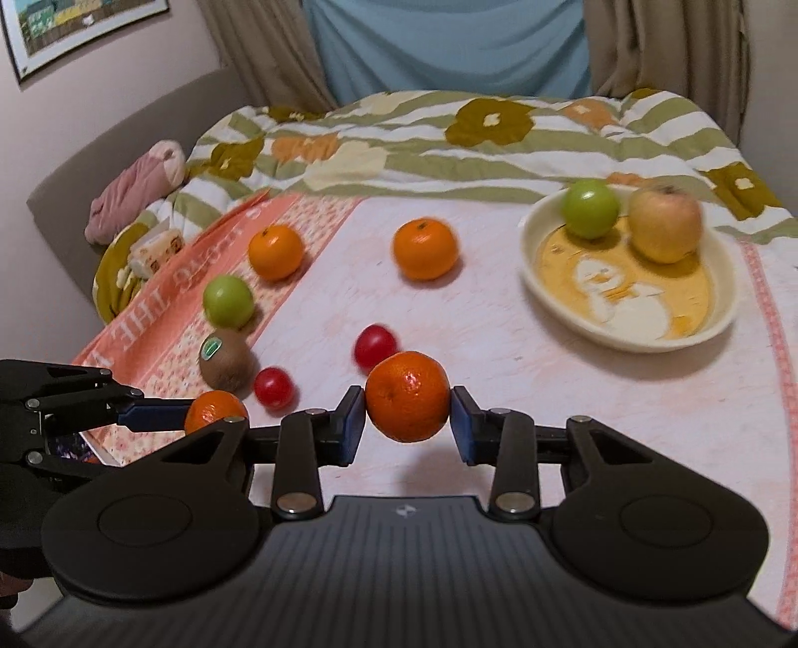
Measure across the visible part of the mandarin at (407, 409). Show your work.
Physical span ≈ 3.5 cm
Edges: (407, 351), (407, 442)
Apparent span = 442 − 351 = 91 px
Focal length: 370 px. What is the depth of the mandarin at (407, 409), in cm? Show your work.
Distance from the camera = focal length × physical span ÷ apparent span = 370 × 3.5 ÷ 91 = 14.2 cm
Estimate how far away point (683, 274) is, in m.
0.255
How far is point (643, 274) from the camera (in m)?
0.268
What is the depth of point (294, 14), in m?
1.144
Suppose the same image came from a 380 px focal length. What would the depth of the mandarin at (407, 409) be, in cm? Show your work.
Distance from the camera = focal length × physical span ÷ apparent span = 380 × 3.5 ÷ 91 = 14.6 cm
